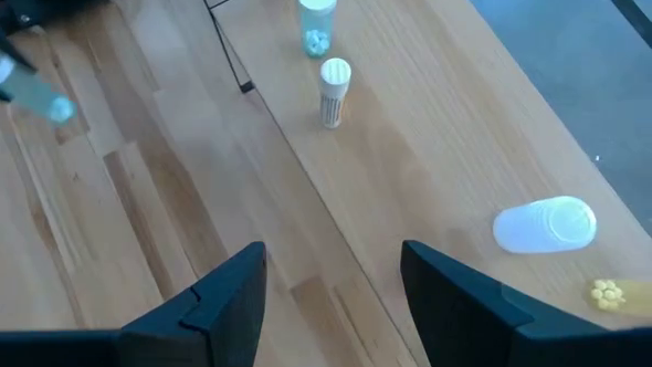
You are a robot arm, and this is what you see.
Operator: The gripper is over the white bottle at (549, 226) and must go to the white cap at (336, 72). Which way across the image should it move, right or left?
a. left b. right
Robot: a. left
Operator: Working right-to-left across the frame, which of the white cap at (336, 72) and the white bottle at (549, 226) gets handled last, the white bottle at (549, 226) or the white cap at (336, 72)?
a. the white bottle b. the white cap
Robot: b. the white cap
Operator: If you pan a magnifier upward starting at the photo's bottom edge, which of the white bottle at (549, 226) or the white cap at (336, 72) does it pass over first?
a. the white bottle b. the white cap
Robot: a. the white bottle
